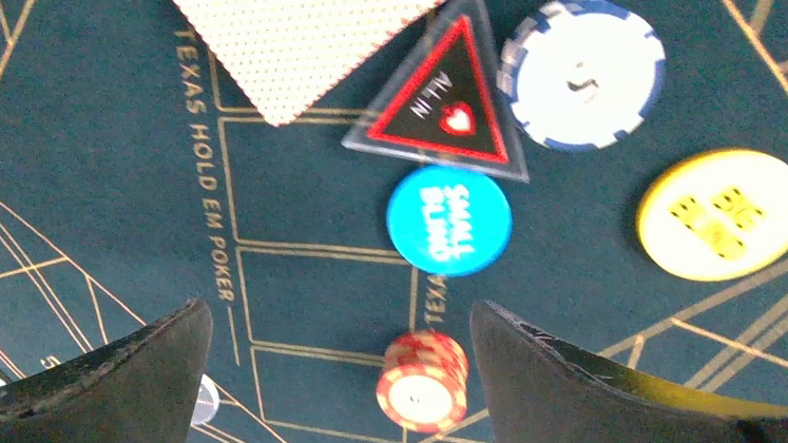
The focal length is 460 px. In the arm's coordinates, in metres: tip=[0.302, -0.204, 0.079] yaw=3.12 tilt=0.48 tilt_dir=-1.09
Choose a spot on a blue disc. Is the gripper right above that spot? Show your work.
Blue disc: pixel (447, 208)
Spot straight below the gripper: (372, 229)
Error right in the picture ≈ 0.032 m
Error up in the picture ≈ 0.016 m
Picture right, in the arm's axes = (cos(yaw), sin(yaw)) = (cos(3.12), sin(3.12)) = (-1.000, 0.022)
Picture up, in the arm's axes = (-sin(yaw), cos(yaw)) = (-0.022, -1.000)
Move = error right × picture right + error up × picture up = 0.032 × (-1.000, 0.022) + 0.016 × (-0.022, -1.000) = (-0.032, -0.015) m
Goal = tip + move = (0.302, -0.204) + (-0.032, -0.015) = (0.270, -0.219) m
Length of the move = √((-0.032)² + (-0.015)²) = 0.035 m
Lined up (within 0.02 m)? 0.035 ≥ 0.02, so no
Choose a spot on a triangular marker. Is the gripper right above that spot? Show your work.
Triangular marker: pixel (435, 120)
Spot straight below the gripper: (372, 229)
Error right in the picture ≈ 0.024 m
Error up in the picture ≈ 0.052 m
Picture right, in the arm's axes = (cos(yaw), sin(yaw)) = (cos(3.12), sin(3.12)) = (-1.000, 0.022)
Picture up, in the arm's axes = (-sin(yaw), cos(yaw)) = (-0.022, -1.000)
Move = error right × picture right + error up × picture up = 0.024 × (-1.000, 0.022) + 0.052 × (-0.022, -1.000) = (-0.025, -0.051) m
Goal = tip + move = (0.302, -0.204) + (-0.025, -0.051) = (0.277, -0.255) m
Length of the move = √((-0.025)² + (-0.051)²) = 0.057 m
Lined up (within 0.02 m)? 0.057 ≥ 0.02, so no
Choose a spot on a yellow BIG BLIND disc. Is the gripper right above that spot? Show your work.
Yellow BIG BLIND disc: pixel (711, 222)
Spot straight below the gripper: (372, 229)
Error right in the picture ≈ 0.128 m
Error up in the picture ≈ 0.019 m
Picture right, in the arm's axes = (cos(yaw), sin(yaw)) = (cos(3.12), sin(3.12)) = (-1.000, 0.022)
Picture up, in the arm's axes = (-sin(yaw), cos(yaw)) = (-0.022, -1.000)
Move = error right × picture right + error up × picture up = 0.128 × (-1.000, 0.022) + 0.019 × (-0.022, -1.000) = (-0.128, -0.016) m
Goal = tip + move = (0.302, -0.204) + (-0.128, -0.016) = (0.174, -0.220) m
Length of the move = √((-0.128)² + (-0.016)²) = 0.129 m
Lined up (within 0.02 m)? 0.129 ≥ 0.02, so no
